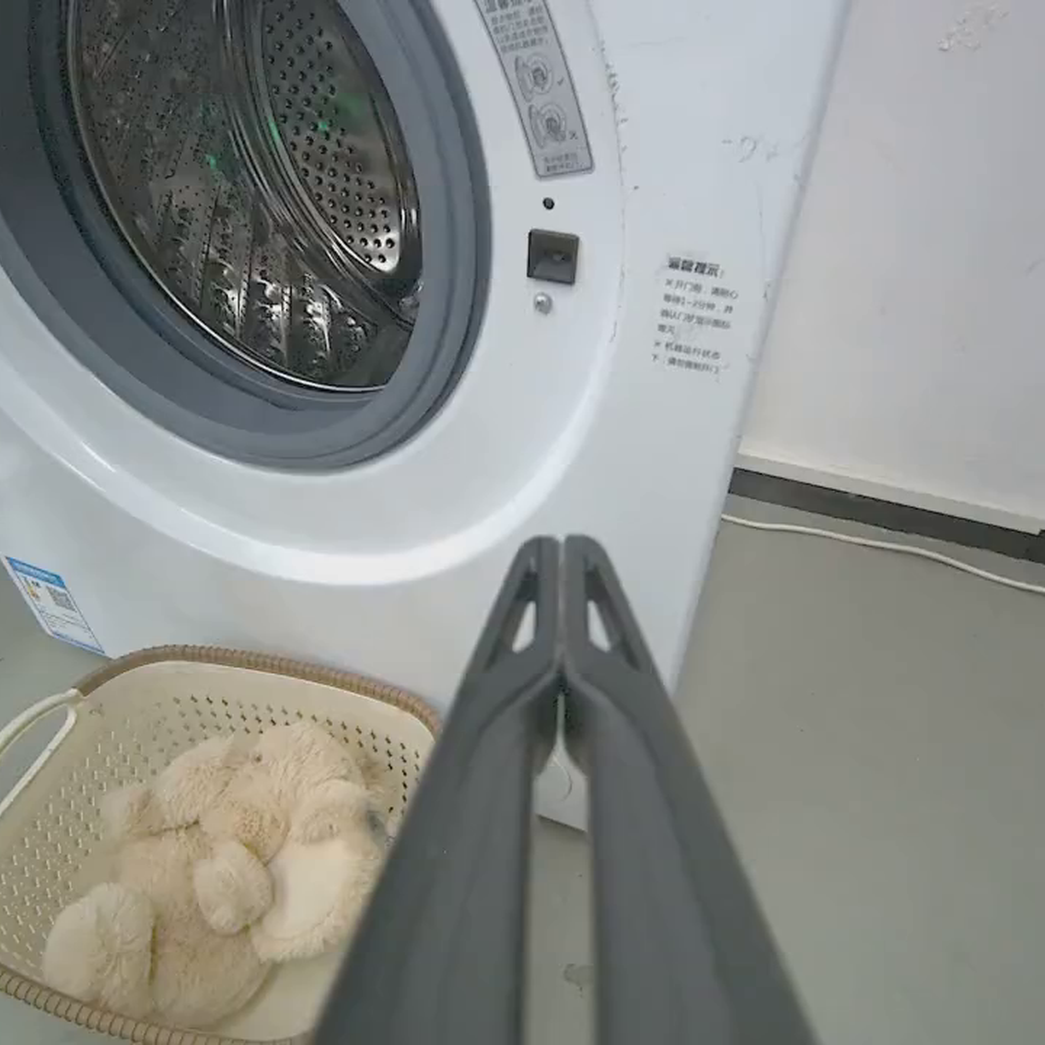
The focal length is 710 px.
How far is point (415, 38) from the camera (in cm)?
27.9
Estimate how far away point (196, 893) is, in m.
0.423
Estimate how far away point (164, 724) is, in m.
0.574
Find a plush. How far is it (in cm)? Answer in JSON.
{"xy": [247, 843], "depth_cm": 45.0}
